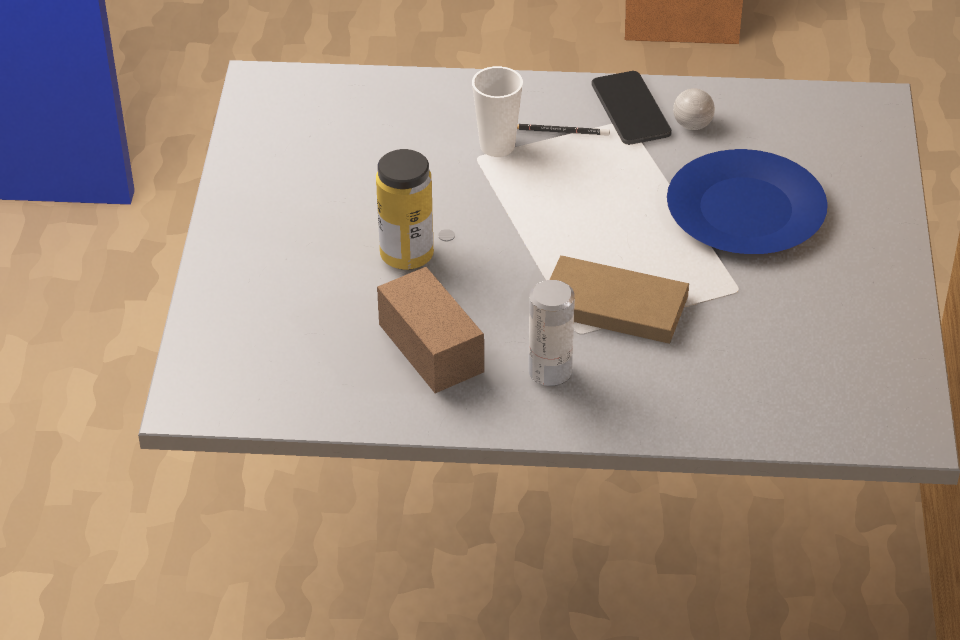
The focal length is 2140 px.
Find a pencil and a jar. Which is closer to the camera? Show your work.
Pencil: at (563, 129), depth ≈ 292.6 cm
Jar: at (405, 209), depth ≈ 266.0 cm
Compare the depths: 266.0 < 292.6
Answer: jar
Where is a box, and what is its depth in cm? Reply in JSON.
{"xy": [623, 298], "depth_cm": 266.1}
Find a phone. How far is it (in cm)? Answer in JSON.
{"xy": [631, 107], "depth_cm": 295.7}
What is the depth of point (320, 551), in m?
3.398
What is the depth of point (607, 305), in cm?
265.2
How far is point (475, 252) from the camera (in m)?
2.761
